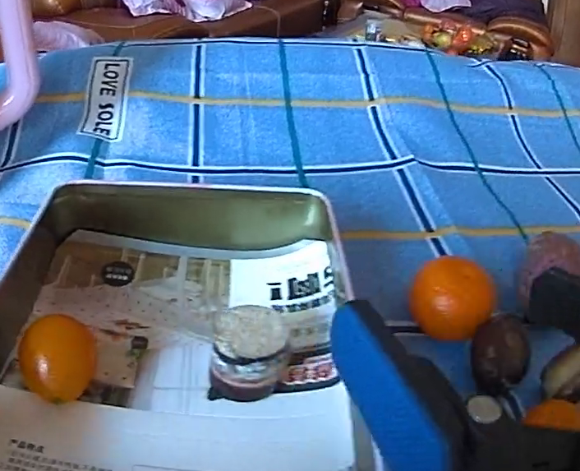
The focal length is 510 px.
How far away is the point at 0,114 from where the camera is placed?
29.7cm

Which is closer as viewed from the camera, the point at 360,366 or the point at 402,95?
the point at 360,366

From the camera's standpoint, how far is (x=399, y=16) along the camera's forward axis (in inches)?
119.24

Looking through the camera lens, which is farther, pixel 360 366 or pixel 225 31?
pixel 225 31

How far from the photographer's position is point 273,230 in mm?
284

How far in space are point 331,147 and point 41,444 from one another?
30.2 cm

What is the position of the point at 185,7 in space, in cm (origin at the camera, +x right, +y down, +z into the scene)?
(-47.2, -110.7, 223.5)

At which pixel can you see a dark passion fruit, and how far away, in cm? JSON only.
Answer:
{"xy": [500, 351], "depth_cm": 22.0}

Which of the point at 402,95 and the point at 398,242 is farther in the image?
the point at 402,95

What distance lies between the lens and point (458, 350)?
0.249 metres

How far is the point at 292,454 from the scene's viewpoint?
19.3 cm

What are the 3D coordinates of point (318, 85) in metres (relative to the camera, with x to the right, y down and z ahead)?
(0.029, -0.131, 0.436)

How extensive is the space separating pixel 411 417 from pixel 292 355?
0.144 m

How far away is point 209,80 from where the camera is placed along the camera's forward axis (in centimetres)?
42.0

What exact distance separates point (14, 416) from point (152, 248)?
0.130 m

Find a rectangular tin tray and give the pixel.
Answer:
(338, 234)

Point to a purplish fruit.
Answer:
[554,261]

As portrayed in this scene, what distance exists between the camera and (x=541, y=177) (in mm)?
409

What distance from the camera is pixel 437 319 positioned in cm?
24.0

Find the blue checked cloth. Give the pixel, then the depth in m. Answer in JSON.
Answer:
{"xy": [310, 114], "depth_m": 0.418}
